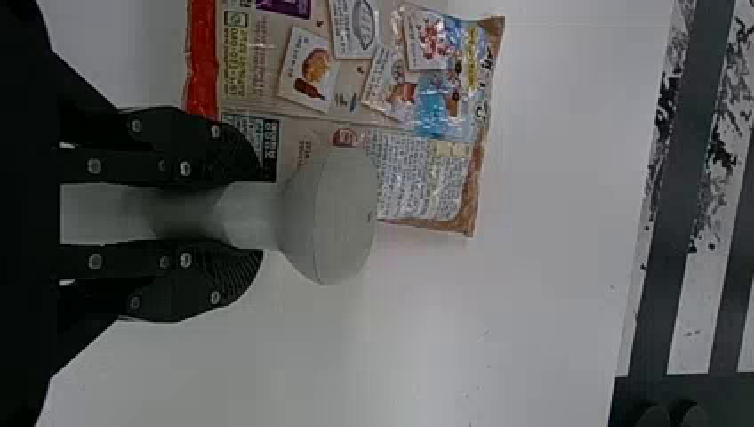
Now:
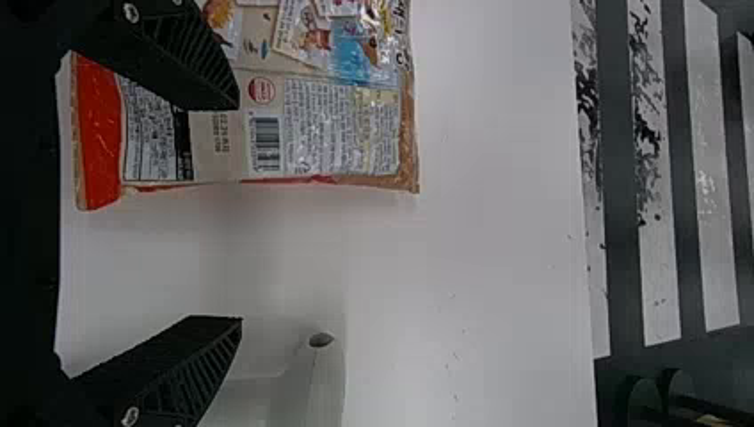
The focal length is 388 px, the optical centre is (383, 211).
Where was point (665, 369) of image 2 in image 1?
[683, 400]
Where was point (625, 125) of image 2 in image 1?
[698, 144]
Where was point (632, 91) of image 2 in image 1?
[715, 108]
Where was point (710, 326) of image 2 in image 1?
[743, 366]
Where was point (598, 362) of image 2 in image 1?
[616, 383]
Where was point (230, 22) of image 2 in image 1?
[326, 75]
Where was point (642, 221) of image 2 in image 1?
[693, 248]
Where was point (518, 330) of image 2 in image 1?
[541, 370]
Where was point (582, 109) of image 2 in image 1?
[655, 123]
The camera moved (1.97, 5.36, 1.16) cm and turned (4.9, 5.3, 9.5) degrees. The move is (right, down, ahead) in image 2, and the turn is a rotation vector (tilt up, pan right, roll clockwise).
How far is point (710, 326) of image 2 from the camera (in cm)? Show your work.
Match in image 1: (743, 366)
Lens distortion: small
Corrected for the turn = (743, 366) rotated by (-4.9, -5.3, -9.5) degrees = (712, 335)
Shift in y = 335 - 326 = 9 px, too small to triangulate
Estimated depth ≈ 237.4 cm
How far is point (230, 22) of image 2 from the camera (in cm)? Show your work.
Match in image 1: (326, 75)
Lens distortion: small
Corrected for the turn = (326, 75) rotated by (-4.9, -5.3, -9.5) degrees = (272, 123)
Shift in y = 123 - 22 = 101 px
Pixels from centre = 123 - 211 = -88 px
Depth = (focal length · move down - pixels from centre · move ahead) / shift = (388 · 5.36 - (-88) · 1.16) / 101 = (2079.68 - (-102.08)) / 101 = 2181.76 / 101 = 21.6 cm
